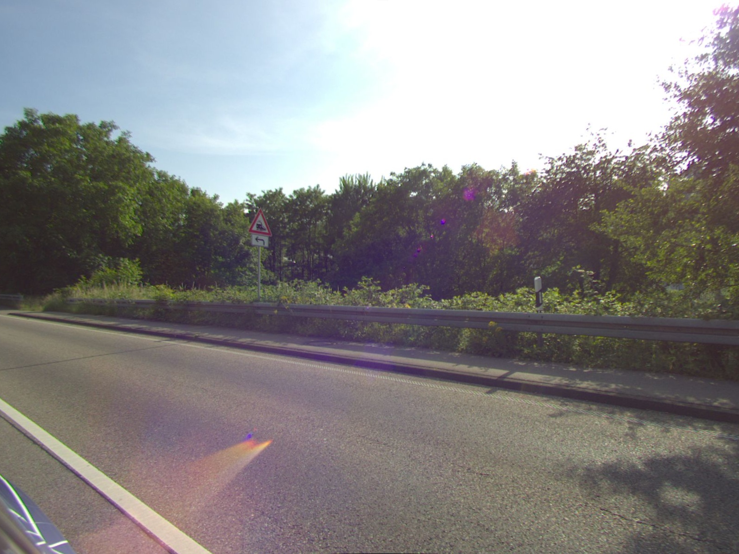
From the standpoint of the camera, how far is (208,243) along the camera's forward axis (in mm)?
40949

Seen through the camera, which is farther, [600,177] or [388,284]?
[388,284]

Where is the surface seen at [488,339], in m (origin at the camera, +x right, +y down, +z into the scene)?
(2.07, 1.05, 7.91)

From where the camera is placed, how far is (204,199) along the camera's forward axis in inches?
1838

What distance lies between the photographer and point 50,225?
35.0 meters

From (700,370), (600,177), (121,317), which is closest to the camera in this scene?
(700,370)

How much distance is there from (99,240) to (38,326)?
68.3 ft

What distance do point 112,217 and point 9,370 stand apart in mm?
26534

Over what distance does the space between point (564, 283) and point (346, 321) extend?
71.5 ft

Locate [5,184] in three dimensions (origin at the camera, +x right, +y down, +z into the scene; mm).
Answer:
(-22522, -5544, 29375)

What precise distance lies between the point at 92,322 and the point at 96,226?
67.7 feet

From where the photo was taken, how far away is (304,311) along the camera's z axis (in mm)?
11461

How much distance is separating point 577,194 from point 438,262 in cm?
1172

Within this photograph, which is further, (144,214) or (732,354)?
(144,214)

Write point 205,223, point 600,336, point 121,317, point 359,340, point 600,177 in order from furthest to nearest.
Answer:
point 205,223 > point 600,177 > point 121,317 > point 359,340 > point 600,336

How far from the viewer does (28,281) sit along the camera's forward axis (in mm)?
33933

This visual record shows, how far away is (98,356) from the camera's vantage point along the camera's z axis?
9.67m

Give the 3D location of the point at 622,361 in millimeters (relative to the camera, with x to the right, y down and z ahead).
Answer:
(3650, 1181, 6500)

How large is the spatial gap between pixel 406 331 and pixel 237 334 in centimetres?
507

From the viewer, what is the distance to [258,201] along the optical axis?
7287 cm

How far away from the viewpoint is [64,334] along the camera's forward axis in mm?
14534

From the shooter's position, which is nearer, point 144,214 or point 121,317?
point 121,317

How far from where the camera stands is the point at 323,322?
11357 millimetres
